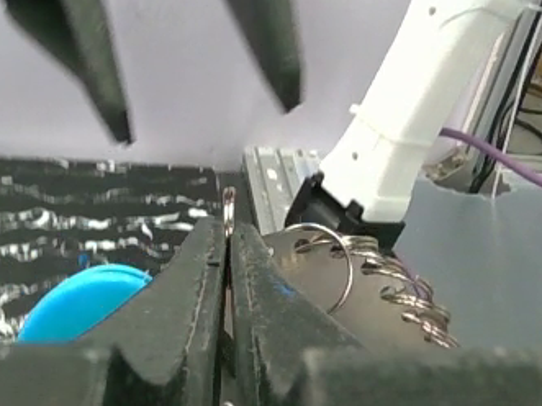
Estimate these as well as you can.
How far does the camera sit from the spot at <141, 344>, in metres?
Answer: around 0.077 m
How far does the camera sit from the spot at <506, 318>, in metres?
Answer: around 0.662 m
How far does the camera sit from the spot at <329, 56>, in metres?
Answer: around 0.767 m
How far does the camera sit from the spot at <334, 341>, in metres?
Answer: around 0.082 m
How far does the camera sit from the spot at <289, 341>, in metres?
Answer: around 0.080 m
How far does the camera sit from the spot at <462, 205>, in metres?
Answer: around 0.821 m
